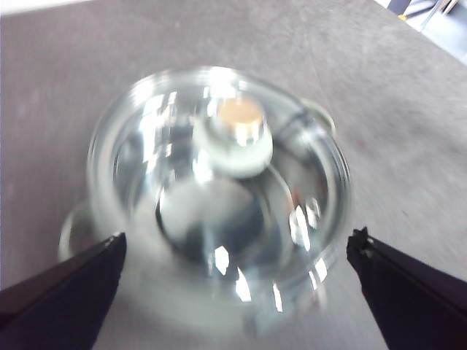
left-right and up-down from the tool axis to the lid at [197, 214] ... Left: 50 mm / down: 112 mm.
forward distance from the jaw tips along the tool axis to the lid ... 241 mm.
